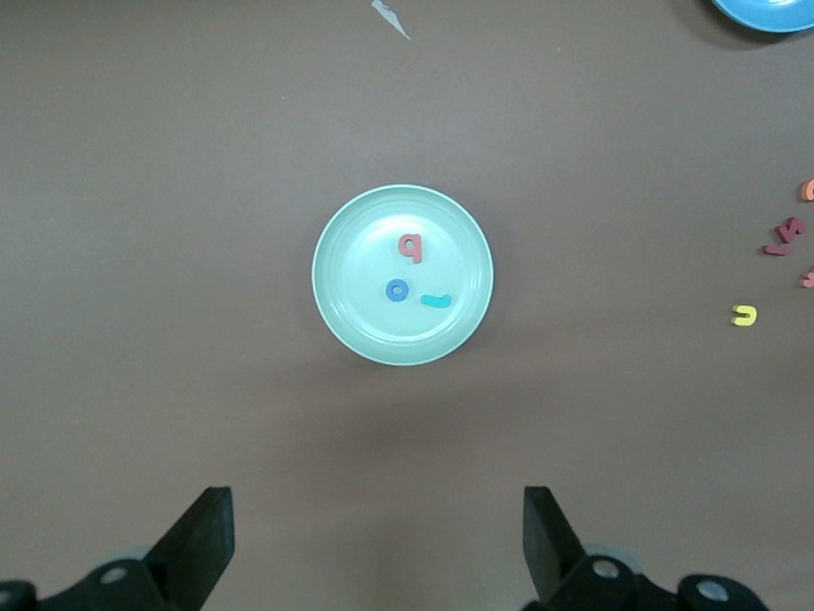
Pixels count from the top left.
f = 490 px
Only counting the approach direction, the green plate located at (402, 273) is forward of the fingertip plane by 0.402 m.
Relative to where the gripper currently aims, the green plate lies 0.000 m to the right and 0.070 m up.
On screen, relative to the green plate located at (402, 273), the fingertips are lower.
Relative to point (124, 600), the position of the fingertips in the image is higher.
